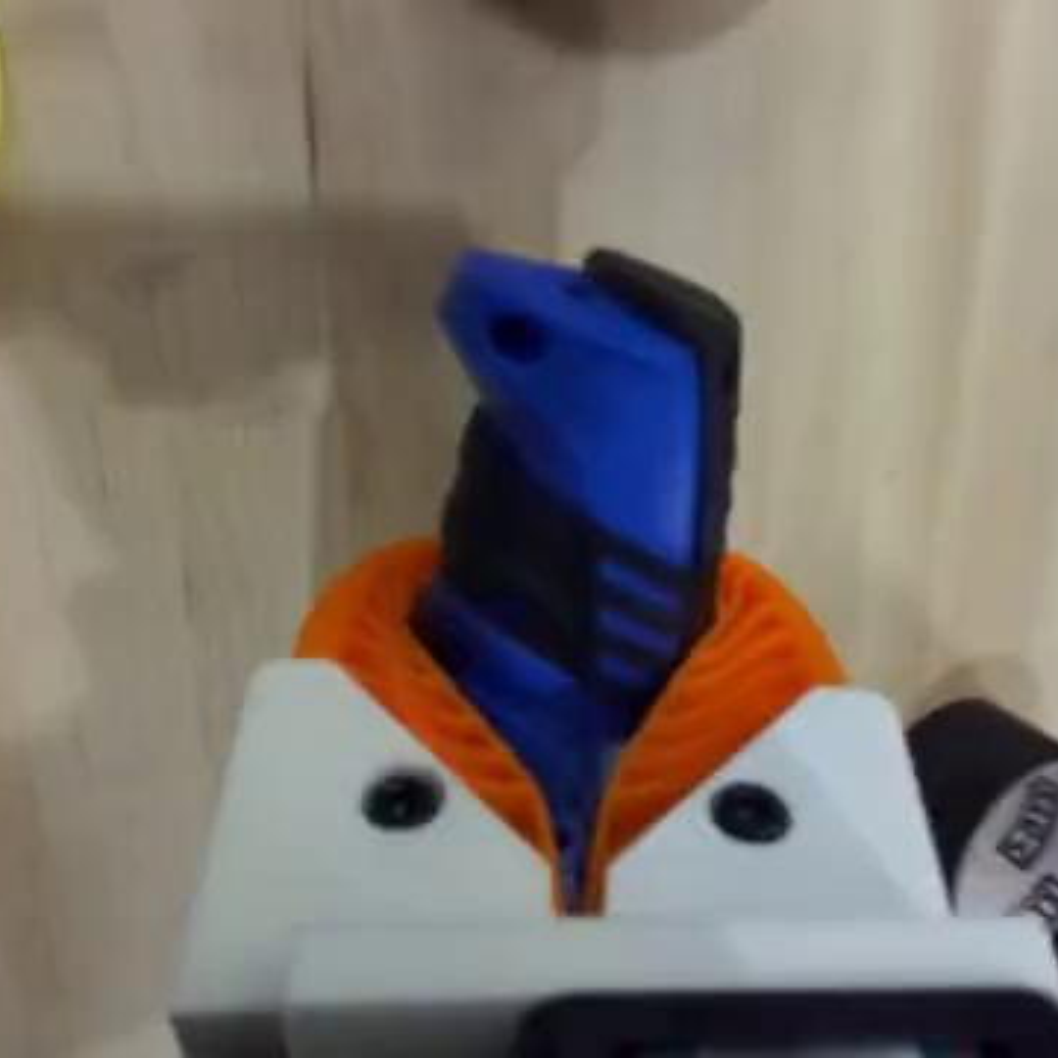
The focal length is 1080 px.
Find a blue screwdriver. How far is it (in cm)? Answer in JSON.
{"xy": [571, 501], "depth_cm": 15.3}
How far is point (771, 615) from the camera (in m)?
0.164
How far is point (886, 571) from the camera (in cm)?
40.3
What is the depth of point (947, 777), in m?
0.408
